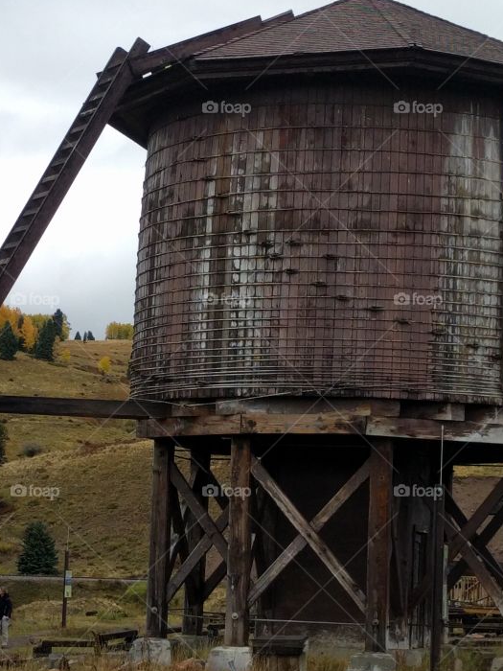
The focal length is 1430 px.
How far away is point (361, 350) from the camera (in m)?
18.3

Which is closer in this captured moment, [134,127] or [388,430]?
[388,430]

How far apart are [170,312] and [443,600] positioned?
6074 millimetres

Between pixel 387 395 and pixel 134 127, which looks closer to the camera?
pixel 387 395

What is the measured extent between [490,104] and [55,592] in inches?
1102

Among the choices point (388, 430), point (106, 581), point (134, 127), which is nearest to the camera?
point (388, 430)

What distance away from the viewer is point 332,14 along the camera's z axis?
20786 millimetres

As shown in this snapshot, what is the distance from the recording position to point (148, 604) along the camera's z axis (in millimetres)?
20278

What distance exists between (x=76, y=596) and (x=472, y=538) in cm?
2320

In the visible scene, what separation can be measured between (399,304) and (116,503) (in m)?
41.0

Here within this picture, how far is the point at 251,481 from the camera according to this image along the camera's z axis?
1901 centimetres

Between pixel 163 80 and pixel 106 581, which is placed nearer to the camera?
pixel 163 80

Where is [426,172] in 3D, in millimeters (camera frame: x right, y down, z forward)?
(2256, -2096, 18721)

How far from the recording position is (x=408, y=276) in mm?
18431

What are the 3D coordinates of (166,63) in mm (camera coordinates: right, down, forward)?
(-1166, -3692, 19794)

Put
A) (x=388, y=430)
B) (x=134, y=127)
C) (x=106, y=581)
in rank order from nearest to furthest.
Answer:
(x=388, y=430)
(x=134, y=127)
(x=106, y=581)

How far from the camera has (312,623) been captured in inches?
802

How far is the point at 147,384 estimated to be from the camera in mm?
19903

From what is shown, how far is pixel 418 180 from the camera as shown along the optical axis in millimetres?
18679

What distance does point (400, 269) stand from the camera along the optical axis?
1845 centimetres

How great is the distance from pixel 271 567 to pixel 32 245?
18.2 ft

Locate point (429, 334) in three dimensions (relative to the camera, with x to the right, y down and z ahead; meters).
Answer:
(2.27, -0.01, 18.39)

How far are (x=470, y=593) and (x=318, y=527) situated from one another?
2037cm
